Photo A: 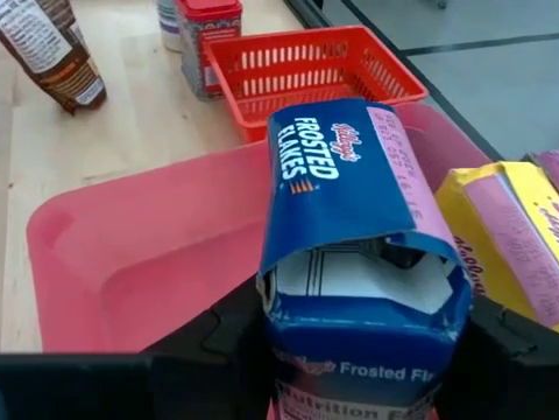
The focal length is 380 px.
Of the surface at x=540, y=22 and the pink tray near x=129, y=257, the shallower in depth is the pink tray near x=129, y=257.
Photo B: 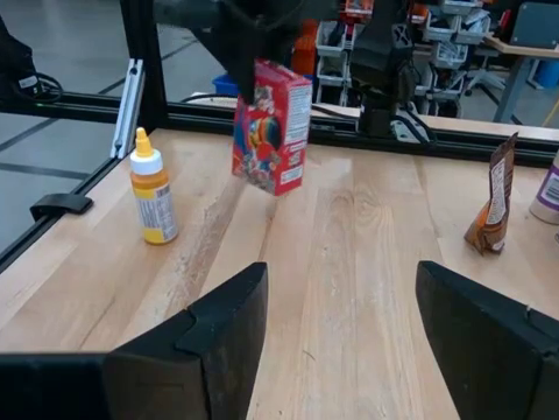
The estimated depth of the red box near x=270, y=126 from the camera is 37.9 centimeters.
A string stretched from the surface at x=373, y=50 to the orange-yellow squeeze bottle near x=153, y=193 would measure 35.1 centimeters.
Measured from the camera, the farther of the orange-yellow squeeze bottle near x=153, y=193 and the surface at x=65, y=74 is the surface at x=65, y=74.
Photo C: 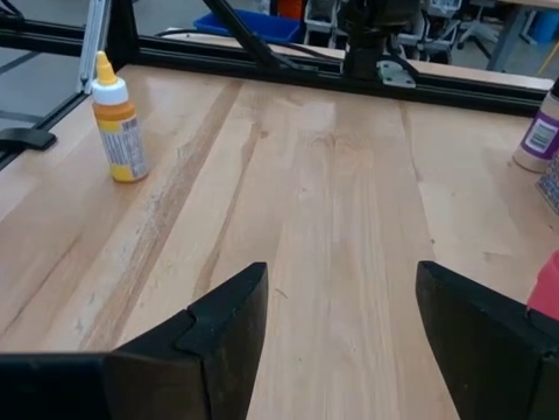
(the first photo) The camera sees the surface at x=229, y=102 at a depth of 26.0 centimeters.
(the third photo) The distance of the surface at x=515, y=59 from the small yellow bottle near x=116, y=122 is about 388.1 centimeters.
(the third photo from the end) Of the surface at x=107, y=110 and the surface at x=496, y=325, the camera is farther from the surface at x=107, y=110.
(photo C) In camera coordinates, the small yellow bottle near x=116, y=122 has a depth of 33.7 centimeters.
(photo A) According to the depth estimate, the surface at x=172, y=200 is 22.7 centimeters from the camera.
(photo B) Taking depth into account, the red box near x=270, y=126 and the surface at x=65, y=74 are 328.2 centimeters apart.
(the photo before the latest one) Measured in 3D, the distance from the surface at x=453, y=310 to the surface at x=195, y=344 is 5.6 centimeters.
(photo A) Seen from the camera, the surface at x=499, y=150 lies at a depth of 162.9 centimeters.
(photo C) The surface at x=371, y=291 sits 29.7 centimeters from the camera.
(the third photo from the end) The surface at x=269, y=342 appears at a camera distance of 7.5 centimeters.
